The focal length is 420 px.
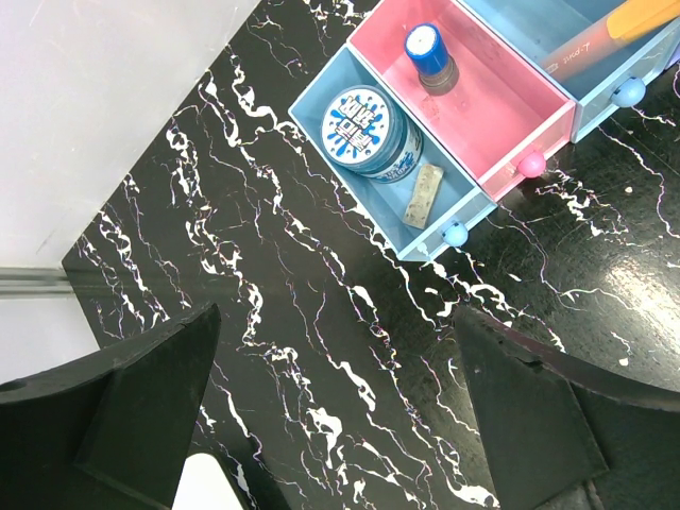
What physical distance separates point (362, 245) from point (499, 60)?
0.621ft

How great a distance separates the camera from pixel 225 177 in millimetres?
475

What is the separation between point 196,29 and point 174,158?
15.0cm

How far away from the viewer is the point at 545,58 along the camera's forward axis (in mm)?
312

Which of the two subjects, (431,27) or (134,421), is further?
(431,27)

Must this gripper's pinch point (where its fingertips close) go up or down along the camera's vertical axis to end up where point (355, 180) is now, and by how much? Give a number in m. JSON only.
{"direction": "up", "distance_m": 0.086}

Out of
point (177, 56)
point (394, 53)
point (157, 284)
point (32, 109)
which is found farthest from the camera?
point (157, 284)

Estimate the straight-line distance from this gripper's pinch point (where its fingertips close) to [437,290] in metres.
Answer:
0.23

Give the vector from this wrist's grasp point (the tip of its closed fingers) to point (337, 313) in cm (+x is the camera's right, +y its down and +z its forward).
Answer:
(-0.2, 3.4, 25.2)

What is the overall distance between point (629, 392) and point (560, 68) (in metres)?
0.30

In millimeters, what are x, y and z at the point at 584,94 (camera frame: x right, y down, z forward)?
(186, -126, 314)

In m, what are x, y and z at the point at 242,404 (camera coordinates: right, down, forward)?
(-0.106, 0.156, 0.444)

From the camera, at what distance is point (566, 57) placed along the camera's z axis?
0.951ft

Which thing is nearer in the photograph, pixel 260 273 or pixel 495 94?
pixel 495 94

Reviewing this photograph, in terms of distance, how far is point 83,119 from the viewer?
0.46 m

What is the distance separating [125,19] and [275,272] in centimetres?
29.0

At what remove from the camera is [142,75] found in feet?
1.51

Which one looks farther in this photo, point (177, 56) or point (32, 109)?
point (177, 56)

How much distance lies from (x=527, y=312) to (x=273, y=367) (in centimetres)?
25.1

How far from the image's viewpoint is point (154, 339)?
0.342 ft

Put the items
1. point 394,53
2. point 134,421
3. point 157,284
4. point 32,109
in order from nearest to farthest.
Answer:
point 134,421 < point 394,53 < point 32,109 < point 157,284

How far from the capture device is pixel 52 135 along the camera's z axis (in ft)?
1.48

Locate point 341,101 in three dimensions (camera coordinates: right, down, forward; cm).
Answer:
(0.0, -12.5, 32.8)

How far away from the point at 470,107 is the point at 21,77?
41.8cm

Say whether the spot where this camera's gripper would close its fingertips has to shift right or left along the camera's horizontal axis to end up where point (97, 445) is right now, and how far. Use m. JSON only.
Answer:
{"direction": "left", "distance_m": 0.044}

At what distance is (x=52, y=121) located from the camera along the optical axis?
439mm

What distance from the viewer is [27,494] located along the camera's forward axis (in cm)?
6.3
